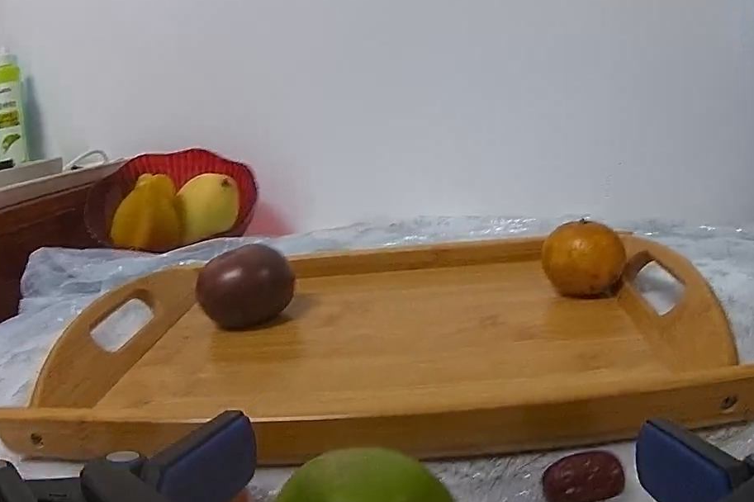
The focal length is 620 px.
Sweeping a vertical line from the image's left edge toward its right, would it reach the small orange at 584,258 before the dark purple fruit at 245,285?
no
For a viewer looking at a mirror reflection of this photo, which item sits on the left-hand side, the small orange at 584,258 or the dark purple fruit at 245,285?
the small orange
